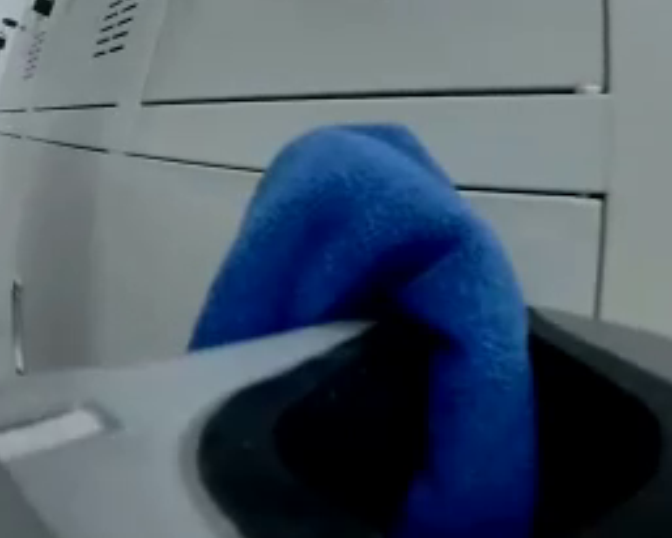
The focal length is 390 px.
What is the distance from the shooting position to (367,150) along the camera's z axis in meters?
0.098

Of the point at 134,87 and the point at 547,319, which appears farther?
the point at 134,87

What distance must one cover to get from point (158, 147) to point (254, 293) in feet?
0.521

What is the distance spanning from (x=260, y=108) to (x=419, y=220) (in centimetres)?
11.4

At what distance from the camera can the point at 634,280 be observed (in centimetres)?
9.1

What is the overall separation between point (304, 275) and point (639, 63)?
0.357 ft

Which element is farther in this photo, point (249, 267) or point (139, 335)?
point (139, 335)

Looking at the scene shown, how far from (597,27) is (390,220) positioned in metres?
0.086

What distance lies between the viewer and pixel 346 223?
0.094 m

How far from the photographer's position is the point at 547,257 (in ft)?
0.342

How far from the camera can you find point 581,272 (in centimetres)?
9.9

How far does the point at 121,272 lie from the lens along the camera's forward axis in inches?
9.92

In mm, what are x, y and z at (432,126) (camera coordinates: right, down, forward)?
(30, -45, 121)

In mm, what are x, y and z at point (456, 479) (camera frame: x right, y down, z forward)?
(27, 55, 102)

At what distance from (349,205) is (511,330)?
0.156ft

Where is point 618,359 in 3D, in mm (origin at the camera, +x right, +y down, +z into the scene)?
(54, 23, 70)

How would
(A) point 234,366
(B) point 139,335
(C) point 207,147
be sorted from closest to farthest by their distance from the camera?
(A) point 234,366 < (C) point 207,147 < (B) point 139,335

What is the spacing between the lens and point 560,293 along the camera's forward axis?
104 mm

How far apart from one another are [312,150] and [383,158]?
2.0cm

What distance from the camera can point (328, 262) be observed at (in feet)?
0.318

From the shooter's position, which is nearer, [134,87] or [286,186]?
[286,186]

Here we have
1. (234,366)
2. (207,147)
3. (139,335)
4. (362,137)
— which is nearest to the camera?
(234,366)

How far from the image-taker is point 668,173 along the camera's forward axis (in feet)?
0.262
